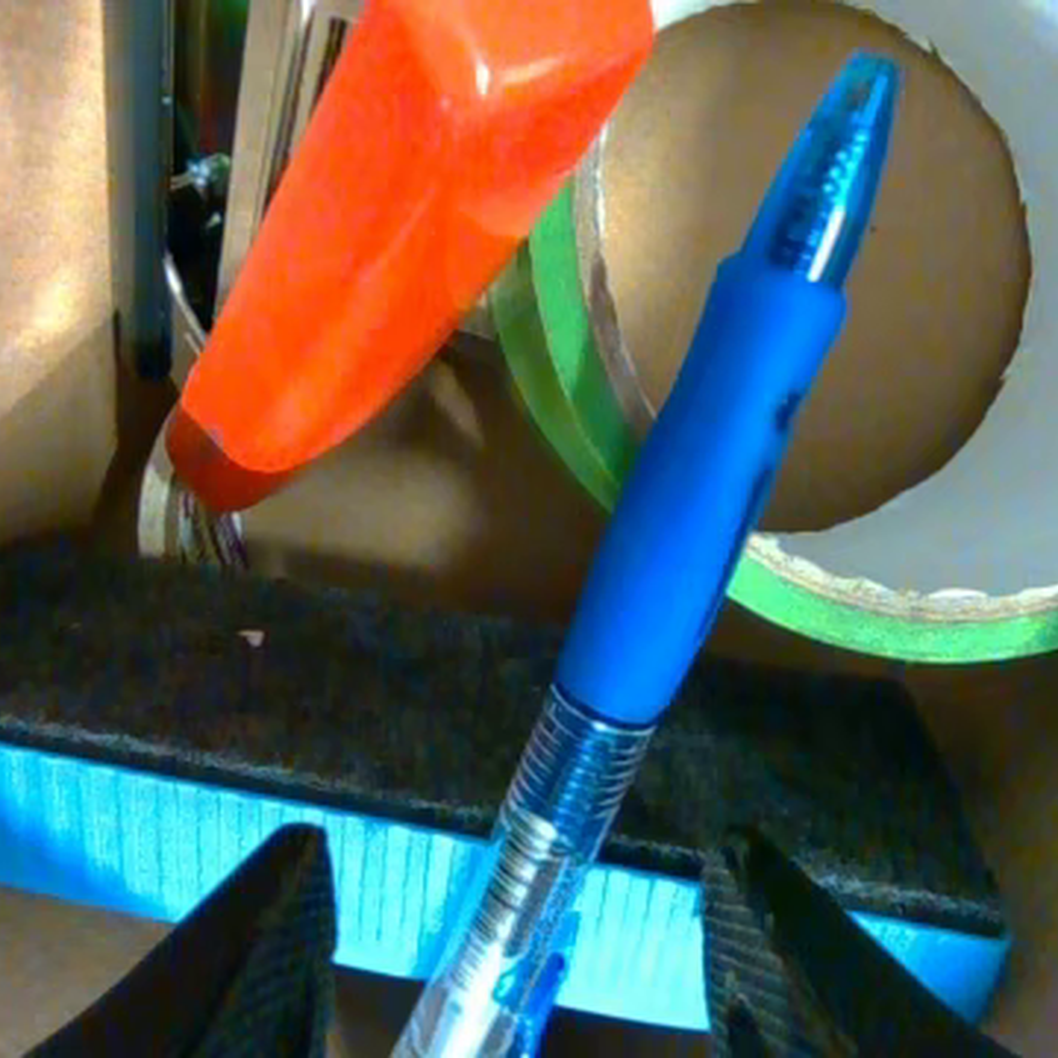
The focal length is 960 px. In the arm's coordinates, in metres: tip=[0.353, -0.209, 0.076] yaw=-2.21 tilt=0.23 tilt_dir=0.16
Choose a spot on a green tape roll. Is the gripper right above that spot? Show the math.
Green tape roll: at (877, 621)
Spot straight below the gripper: (522, 867)
Error right in the picture ~ 0.034 m
Error up in the picture ~ 0.024 m
Picture right, in the arm's axes = (cos(yaw), sin(yaw)) = (cos(-2.21), sin(-2.21)) = (-0.597, -0.803)
Picture up, in the arm's axes = (-sin(yaw), cos(yaw)) = (0.803, -0.597)
Move = error right * picture right + error up * picture up = 0.034 * (-0.597, -0.803) + 0.024 * (0.803, -0.597) = (-0.001, -0.042) m
Target = tip + move = (0.353, -0.209) + (-0.001, -0.042) = (0.352, -0.251) m
Distance to move = sqrt((-0.001)**2 + (-0.042)**2) = 0.042 m
Lined up (within 0.02 m)? 0.042 >= 0.02, so no
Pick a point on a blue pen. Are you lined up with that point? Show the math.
Blue pen: at (689, 504)
Spot straight below the gripper: (522, 867)
Error right in the picture ~ 0.014 m
Error up in the picture ~ 0.039 m
Picture right, in the arm's axes = (cos(yaw), sin(yaw)) = (cos(-2.21), sin(-2.21)) = (-0.597, -0.803)
Picture up, in the arm's axes = (-sin(yaw), cos(yaw)) = (0.803, -0.597)
Move = error right * picture right + error up * picture up = 0.014 * (-0.597, -0.803) + 0.039 * (0.803, -0.597) = (0.023, -0.035) m
Target = tip + move = (0.353, -0.209) + (0.023, -0.035) = (0.376, -0.244) m
Distance to move = sqrt(0.023**2 + (-0.035)**2) = 0.042 m
Lined up (within 0.02 m)? 0.042 >= 0.02, so no
